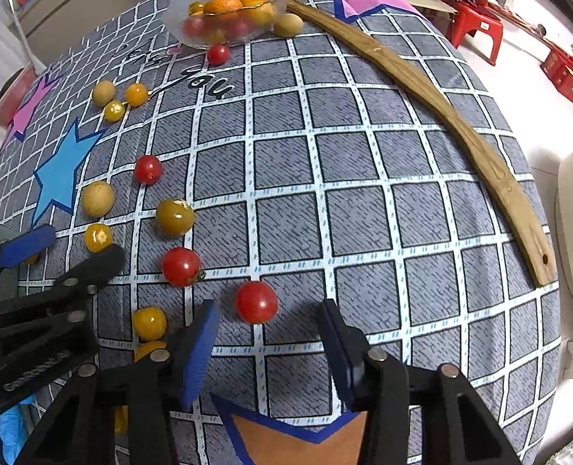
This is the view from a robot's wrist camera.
Q1. What's the depth to the spot at 390,38 in centimeters? No need to be exact. Number only.
A1. 18

Q2. How far is the olive-green fruit at 174,218 from where the picture was taken in centimeters? No need to be exact. Number only.
A2. 13

Q3. Which one's nearer, the red cherry tomato at 256,302 or the spot at 390,176?
A3. red cherry tomato at 256,302

Q4. Estimate depth: the spot at 247,246. Report lengths in centimeters. No need to be exact. Number only.
A4. 14

